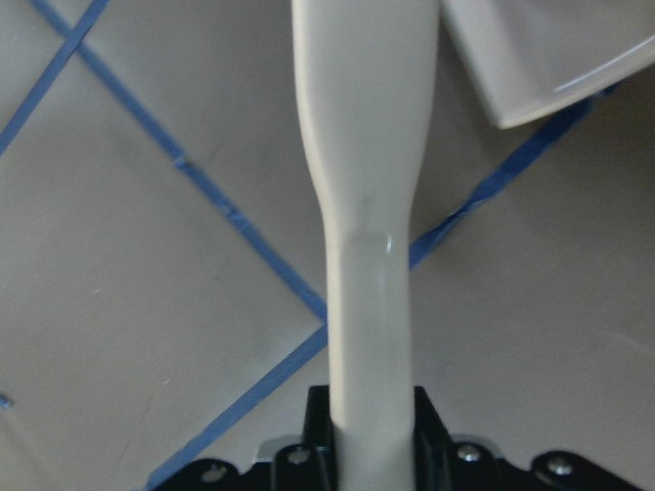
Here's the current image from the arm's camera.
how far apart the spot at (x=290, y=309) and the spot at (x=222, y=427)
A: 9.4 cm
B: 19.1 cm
A
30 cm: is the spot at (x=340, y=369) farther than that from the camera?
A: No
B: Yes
A
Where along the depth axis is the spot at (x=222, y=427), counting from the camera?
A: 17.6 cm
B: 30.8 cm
B
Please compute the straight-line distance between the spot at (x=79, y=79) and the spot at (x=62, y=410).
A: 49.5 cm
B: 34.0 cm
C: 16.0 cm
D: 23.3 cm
D
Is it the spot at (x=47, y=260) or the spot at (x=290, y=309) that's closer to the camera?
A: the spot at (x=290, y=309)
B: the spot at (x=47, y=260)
A
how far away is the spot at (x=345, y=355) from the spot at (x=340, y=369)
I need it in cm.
0.4 cm
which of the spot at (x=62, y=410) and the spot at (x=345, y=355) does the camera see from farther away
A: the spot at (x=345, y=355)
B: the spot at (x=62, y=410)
B
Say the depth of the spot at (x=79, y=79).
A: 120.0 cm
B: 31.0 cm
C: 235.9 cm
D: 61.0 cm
B
